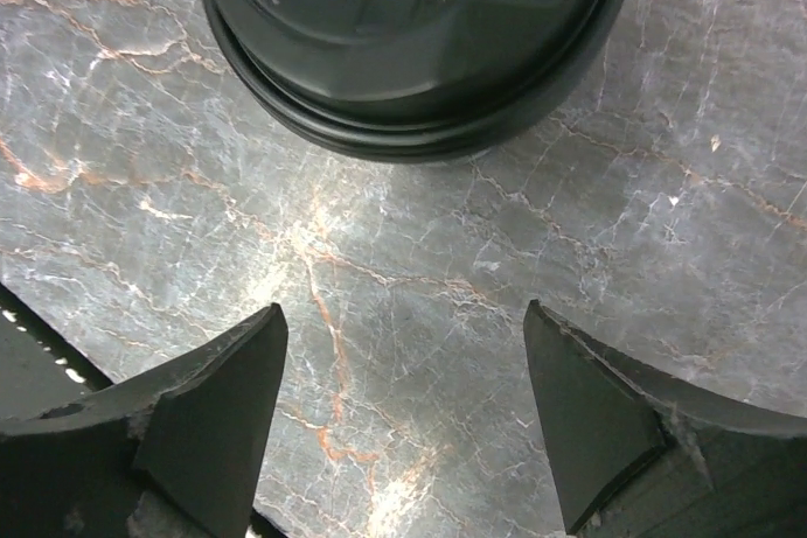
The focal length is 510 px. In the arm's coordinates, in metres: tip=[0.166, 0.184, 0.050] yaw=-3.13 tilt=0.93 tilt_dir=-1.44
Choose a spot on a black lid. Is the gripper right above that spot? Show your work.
Black lid: at (399, 54)
Spot straight below the gripper: (423, 307)
Gap right in the image ≈ 0.009 m, ignoring height (the point only appears left of the landing spot because of the viewpoint)
Gap up in the image ≈ 0.050 m
Image right, in the arm's axes = (cos(yaw), sin(yaw)) = (cos(-3.13), sin(-3.13)) = (-1.000, -0.012)
Image up, in the arm's axes = (-sin(yaw), cos(yaw)) = (0.012, -1.000)
Move = gap right × image right + gap up × image up = 0.009 × (-1.000, -0.012) + 0.050 × (0.012, -1.000) = (-0.008, -0.050) m
Target = tip + move = (0.166, 0.184) + (-0.008, -0.050) = (0.158, 0.134) m
Distance to move = √((-0.008)² + (-0.050)²) = 0.051 m
Lined up (within 0.02 m)? 0.051 ≥ 0.02, so no
